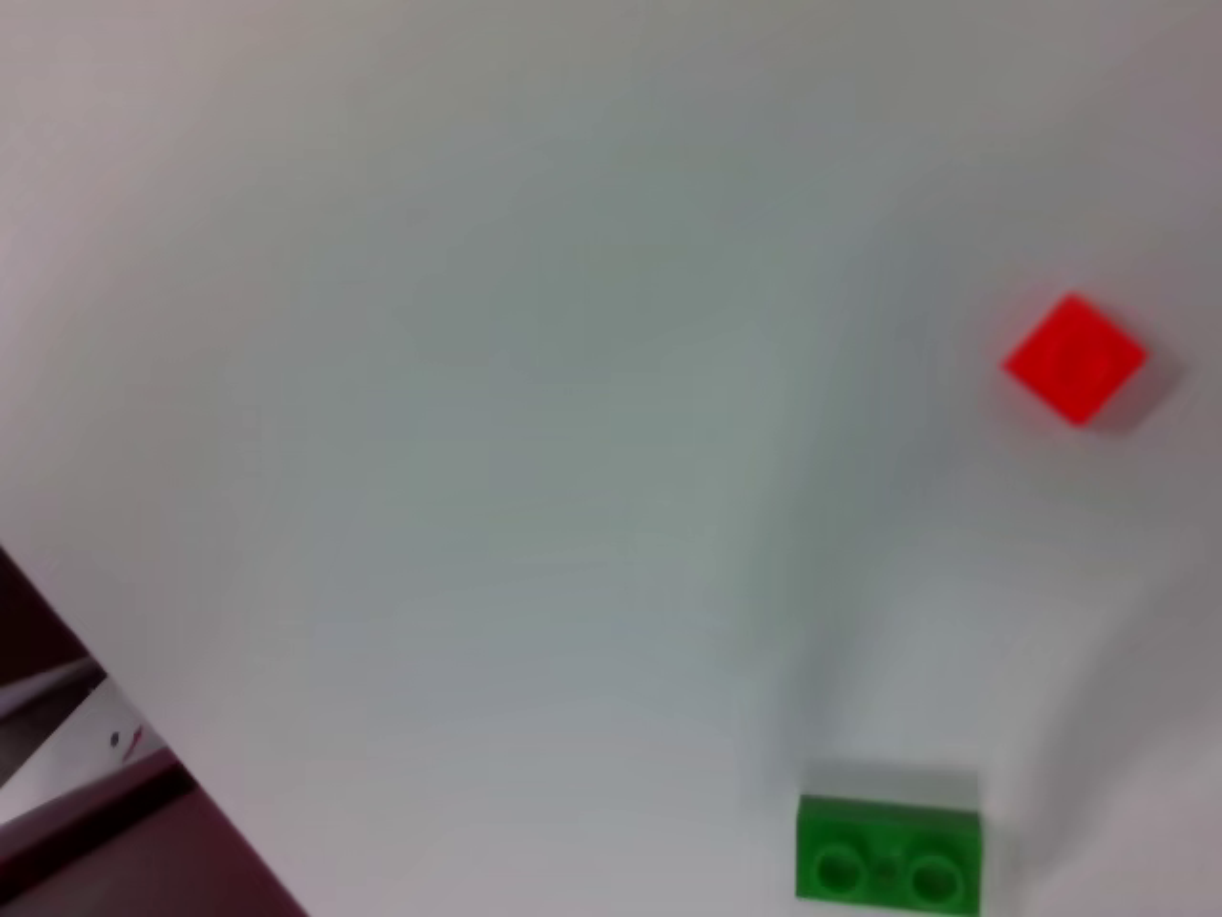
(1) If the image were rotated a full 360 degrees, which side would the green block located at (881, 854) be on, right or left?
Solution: right
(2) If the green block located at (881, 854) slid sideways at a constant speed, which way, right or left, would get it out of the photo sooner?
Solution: right
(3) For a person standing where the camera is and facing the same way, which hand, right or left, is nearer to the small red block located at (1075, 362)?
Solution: right
